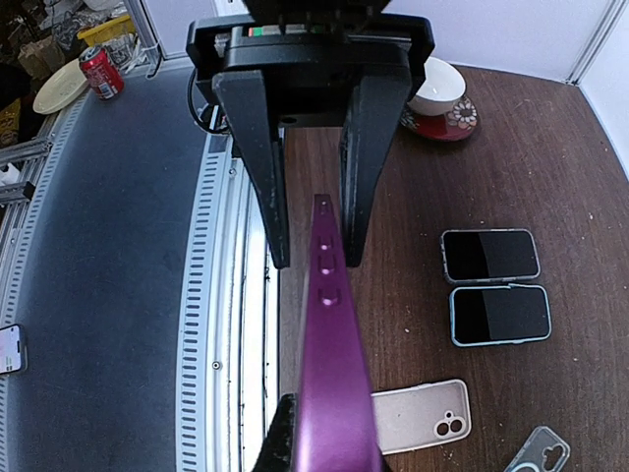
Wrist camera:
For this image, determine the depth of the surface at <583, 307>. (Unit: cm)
~38.6 centimeters.
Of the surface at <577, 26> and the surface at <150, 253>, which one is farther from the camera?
The surface at <577, 26>.
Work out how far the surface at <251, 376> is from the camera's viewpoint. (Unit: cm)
~36.6 centimeters.
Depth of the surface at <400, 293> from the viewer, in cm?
~40.7 centimeters.
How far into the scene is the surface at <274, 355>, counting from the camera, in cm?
~37.7 centimeters.
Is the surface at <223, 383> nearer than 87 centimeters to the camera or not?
Yes.
